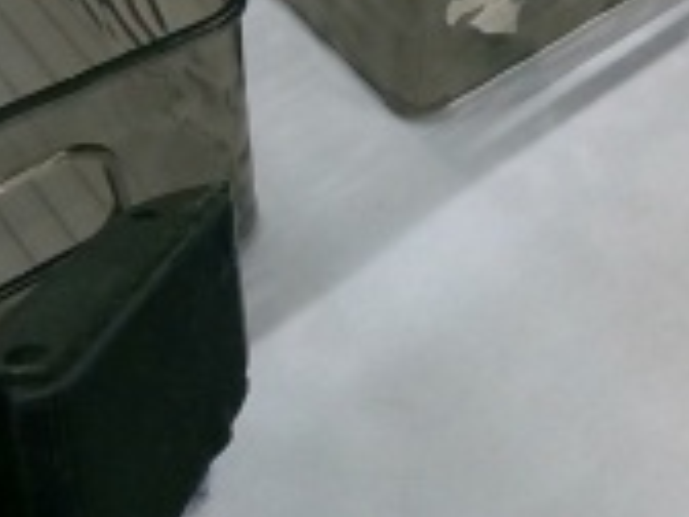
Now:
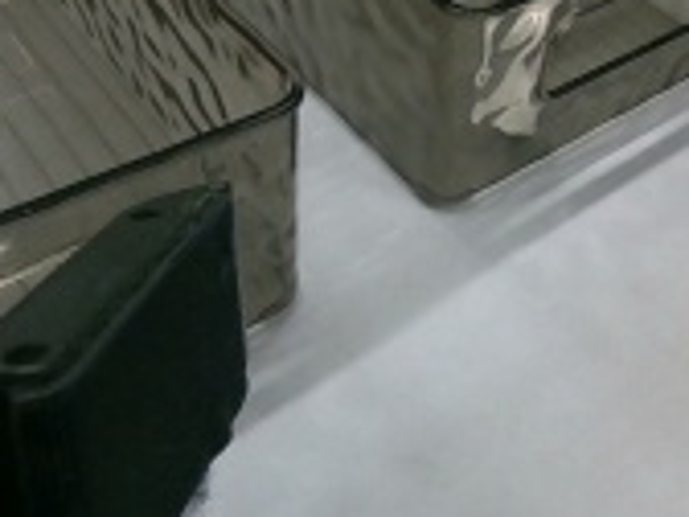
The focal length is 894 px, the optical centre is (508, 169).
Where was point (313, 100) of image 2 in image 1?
[267, 1]
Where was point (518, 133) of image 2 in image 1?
[499, 33]
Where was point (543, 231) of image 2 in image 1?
[527, 142]
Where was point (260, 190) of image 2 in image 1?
[209, 111]
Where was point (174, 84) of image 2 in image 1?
out of view
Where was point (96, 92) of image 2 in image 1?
out of view
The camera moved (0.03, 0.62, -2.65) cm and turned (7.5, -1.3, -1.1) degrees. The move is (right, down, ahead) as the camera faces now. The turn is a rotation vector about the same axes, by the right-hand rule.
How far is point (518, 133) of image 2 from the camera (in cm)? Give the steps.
Same point in image 1: (499, 33)
Lens distortion: small
Corrected for the turn = (499, 33) rotated by (-7.5, 1.3, 1.1) degrees = (521, 151)
Shift in y = 151 − 133 = 18 px
Pixels from centre = 151 − 169 = -18 px
Depth = (focal length × move down − pixels from centre × move ahead) ÷ shift = (894 × 0.62 − (-18) × (-2.65)) ÷ 18 = (554.28 − 47.7) ÷ 18 = 506.58 ÷ 18 = 28.1 cm
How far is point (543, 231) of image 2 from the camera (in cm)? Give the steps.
Same point in image 1: (527, 142)
Lens distortion: small
Corrected for the turn = (527, 142) rotated by (-7.5, 1.3, 1.1) degrees = (547, 260)
Shift in y = 260 − 231 = 29 px
Pixels from centre = 260 − 169 = 91 px
Depth = (focal length × move down − pixels from centre × move ahead) ÷ shift = (894 × 0.62 − 91 × (-2.65)) ÷ 29 = (554.28 − (-241.15)) ÷ 29 = 795.43 ÷ 29 = 27.4 cm
